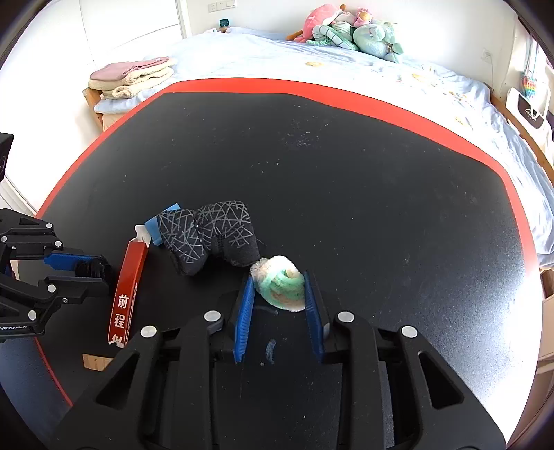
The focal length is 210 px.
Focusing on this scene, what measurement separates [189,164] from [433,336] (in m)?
0.255

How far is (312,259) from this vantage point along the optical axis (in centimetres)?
13.8

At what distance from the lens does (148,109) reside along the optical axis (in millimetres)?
302

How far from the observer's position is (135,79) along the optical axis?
47.3 centimetres

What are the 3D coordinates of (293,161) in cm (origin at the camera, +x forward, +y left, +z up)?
(19.0, -1.5, 5.8)

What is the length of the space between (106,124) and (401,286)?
1135mm

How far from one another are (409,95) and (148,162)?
0.674m

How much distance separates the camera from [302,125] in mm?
225

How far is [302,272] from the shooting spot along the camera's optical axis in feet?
0.437

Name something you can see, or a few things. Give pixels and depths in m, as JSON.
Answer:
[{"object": "crumpled white-and-green wad", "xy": [281, 286], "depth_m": 0.112}, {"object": "black patterned sock", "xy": [211, 238], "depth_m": 0.113}]

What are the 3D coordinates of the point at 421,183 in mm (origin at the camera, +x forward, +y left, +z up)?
(172, -142, 40)

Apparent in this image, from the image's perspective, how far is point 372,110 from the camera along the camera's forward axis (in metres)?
0.251

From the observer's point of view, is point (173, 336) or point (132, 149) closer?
point (173, 336)

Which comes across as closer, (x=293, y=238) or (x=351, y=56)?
(x=293, y=238)

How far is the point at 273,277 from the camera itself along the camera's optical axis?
0.113m

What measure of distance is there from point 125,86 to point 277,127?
0.690 m

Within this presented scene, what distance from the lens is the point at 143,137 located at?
0.796 feet

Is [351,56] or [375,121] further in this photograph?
[351,56]
